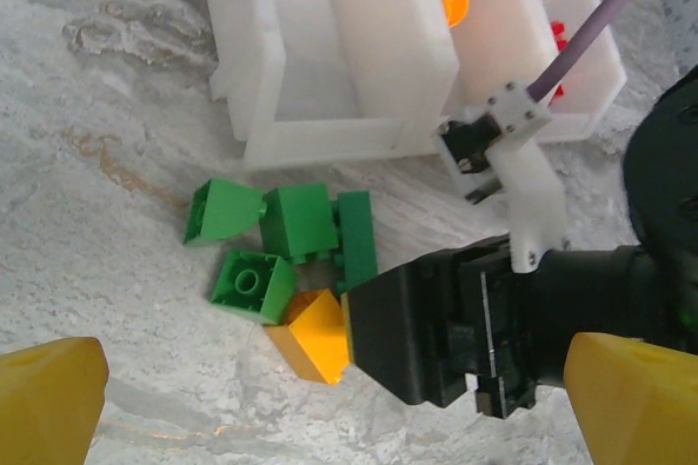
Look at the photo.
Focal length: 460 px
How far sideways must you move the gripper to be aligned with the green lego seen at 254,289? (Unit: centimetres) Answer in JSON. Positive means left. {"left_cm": 4.0}
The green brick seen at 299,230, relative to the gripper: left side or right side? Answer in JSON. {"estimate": "left"}
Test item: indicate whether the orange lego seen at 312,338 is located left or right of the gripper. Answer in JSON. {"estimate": "left"}
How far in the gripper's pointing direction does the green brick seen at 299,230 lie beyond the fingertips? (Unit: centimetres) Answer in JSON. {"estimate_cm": 14.9}
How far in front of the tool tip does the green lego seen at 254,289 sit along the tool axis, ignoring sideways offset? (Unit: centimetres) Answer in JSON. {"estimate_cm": 12.5}
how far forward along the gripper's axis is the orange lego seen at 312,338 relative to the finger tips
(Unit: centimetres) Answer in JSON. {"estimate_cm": 11.6}
